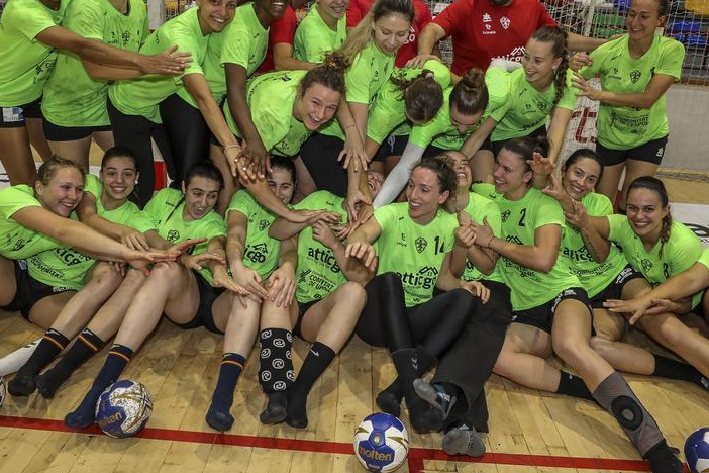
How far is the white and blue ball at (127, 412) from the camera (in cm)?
279.5
